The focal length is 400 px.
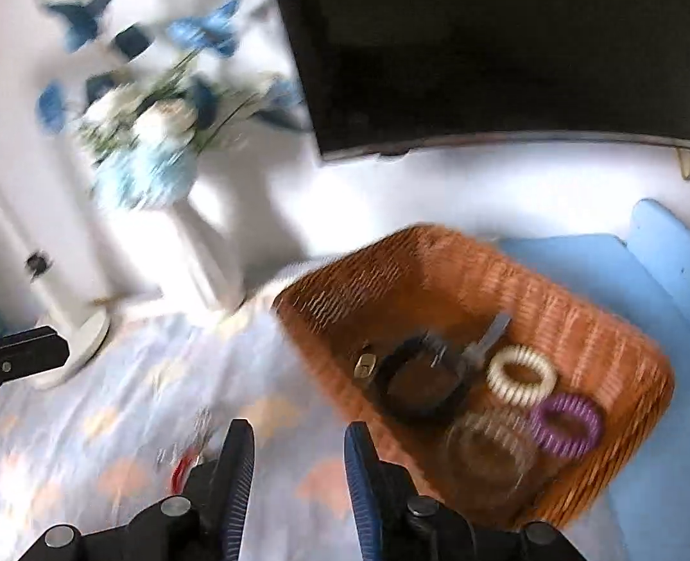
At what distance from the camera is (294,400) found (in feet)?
1.063

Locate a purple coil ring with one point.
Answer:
(566, 425)

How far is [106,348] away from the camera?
447 millimetres

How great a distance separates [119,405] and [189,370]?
0.091 meters

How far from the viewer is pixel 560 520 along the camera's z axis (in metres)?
0.141

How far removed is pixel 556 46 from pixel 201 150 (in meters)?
0.341

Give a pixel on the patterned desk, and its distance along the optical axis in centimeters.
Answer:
(122, 417), 34.2 centimeters

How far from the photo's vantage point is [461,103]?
0.296m

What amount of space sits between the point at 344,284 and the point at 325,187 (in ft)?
0.468

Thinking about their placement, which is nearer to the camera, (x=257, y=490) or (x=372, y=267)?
(x=257, y=490)

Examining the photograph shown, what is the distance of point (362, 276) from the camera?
0.380 meters

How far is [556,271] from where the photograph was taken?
40.5 centimetres

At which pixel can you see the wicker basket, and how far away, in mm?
(436, 276), 395 mm

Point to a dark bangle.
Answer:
(420, 385)

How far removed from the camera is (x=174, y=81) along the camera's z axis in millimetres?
335

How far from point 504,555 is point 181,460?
0.984ft

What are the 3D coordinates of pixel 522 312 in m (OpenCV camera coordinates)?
(0.150, 0.023, 0.309)

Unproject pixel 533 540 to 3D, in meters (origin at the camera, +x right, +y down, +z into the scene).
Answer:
(0.040, 0.050, 0.061)

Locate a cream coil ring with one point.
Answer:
(521, 375)

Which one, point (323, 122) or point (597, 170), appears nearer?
point (323, 122)

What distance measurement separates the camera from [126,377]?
39.3cm
